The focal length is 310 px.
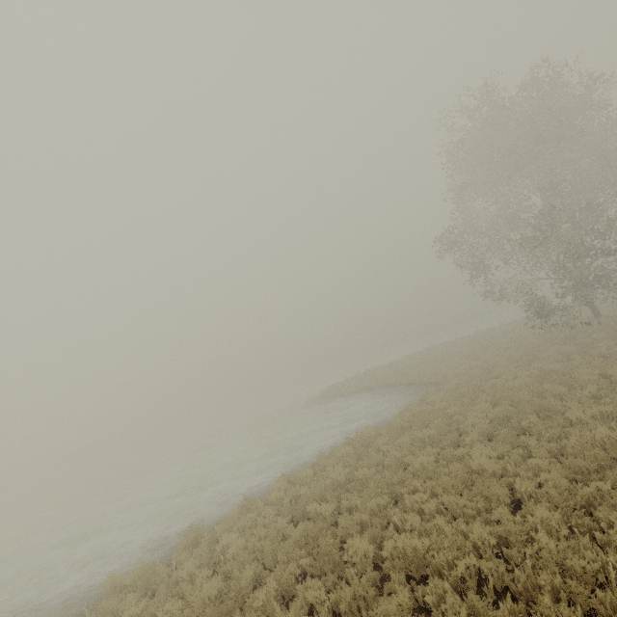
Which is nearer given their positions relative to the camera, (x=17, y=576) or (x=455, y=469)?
(x=455, y=469)

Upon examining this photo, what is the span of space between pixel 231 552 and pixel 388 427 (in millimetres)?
8232

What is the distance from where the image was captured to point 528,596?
187 inches

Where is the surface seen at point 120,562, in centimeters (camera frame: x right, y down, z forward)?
(-647, 872, 1059)

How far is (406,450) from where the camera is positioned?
10.9m

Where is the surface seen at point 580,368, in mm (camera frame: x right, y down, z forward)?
(11883, 2629, 13461)

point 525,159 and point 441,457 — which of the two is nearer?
point 441,457

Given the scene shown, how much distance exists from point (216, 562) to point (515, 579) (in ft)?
23.0

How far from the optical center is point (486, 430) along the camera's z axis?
10.0 meters

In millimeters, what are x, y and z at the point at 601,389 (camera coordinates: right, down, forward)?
(10366, 2886, 10930)

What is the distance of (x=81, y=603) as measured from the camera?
8820 mm

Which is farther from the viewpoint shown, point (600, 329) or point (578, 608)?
point (600, 329)

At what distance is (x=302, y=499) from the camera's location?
9.34 metres

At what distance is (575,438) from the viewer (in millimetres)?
8141

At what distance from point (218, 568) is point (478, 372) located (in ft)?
52.2

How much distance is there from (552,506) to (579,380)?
7486 mm

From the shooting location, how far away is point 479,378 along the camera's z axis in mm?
16719

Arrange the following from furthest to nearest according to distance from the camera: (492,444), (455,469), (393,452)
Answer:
(393,452), (492,444), (455,469)

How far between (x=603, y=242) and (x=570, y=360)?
8.28 meters

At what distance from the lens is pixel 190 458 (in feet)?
78.9

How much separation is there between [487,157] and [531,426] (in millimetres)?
20309

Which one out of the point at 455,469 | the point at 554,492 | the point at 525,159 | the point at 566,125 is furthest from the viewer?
the point at 566,125
